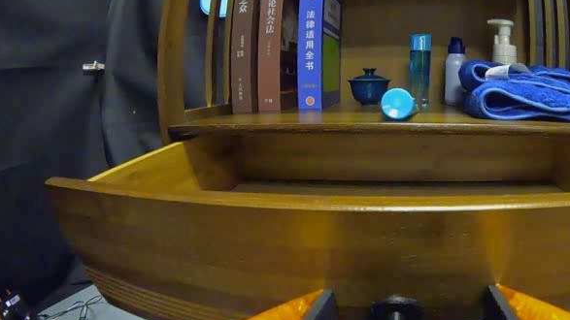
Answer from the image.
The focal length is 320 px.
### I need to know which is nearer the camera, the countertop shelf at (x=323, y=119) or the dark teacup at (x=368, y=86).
The countertop shelf.

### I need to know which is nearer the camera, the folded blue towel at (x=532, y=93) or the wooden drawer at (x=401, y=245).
The wooden drawer.

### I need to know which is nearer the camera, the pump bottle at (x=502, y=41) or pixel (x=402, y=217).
Pixel (x=402, y=217).

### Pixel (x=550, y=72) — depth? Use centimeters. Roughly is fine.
About 26 cm.

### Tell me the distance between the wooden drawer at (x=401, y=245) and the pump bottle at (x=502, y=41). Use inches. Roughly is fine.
About 19 in.

